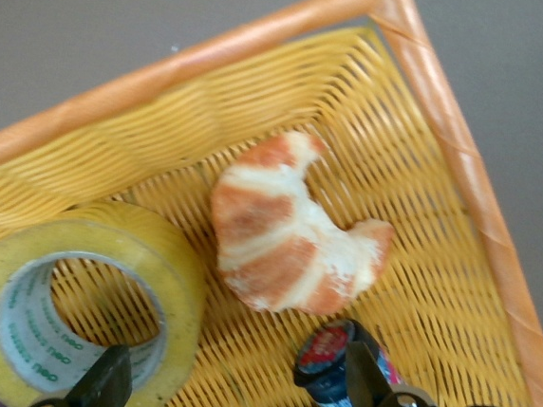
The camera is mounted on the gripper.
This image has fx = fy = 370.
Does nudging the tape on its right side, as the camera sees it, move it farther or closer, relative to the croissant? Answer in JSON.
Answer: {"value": "farther"}
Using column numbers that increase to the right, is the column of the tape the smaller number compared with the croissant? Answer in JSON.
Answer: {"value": "yes"}
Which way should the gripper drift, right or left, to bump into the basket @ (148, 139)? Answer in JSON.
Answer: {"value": "left"}
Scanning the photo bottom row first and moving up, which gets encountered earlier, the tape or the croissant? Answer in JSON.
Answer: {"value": "the tape"}
